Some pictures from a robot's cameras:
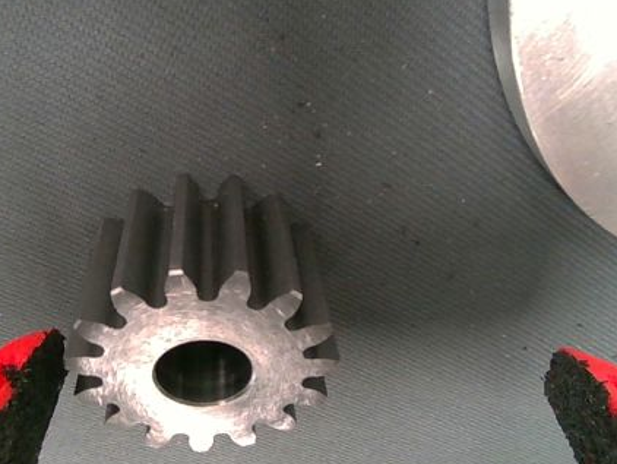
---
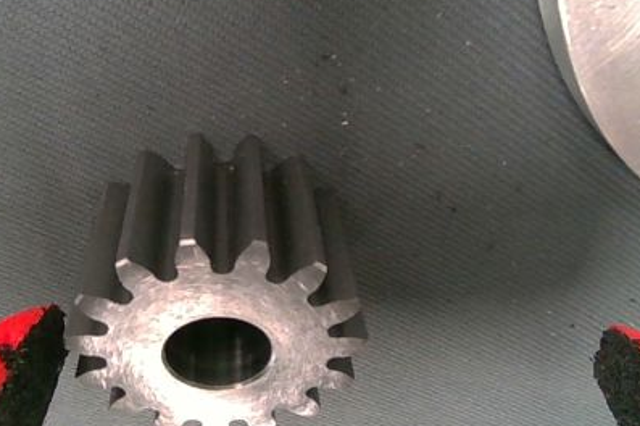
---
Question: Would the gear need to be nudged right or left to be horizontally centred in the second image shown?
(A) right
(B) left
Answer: A

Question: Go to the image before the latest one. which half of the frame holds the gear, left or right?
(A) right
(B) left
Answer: B

